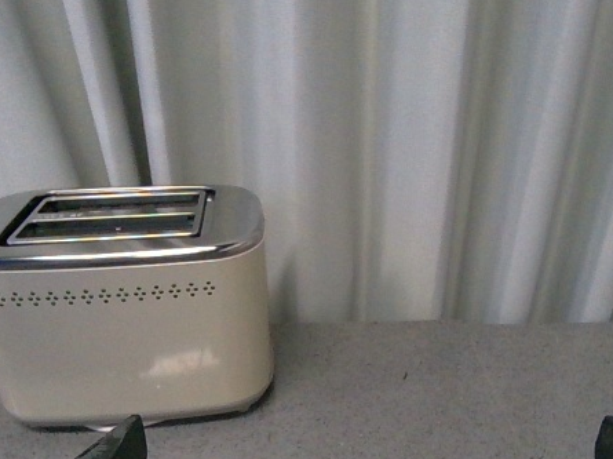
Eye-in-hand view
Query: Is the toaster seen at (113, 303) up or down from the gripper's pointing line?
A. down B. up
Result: A
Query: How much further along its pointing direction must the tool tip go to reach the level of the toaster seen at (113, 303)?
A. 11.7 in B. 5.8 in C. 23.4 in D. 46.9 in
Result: A
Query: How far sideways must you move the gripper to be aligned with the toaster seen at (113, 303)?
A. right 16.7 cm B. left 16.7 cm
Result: B
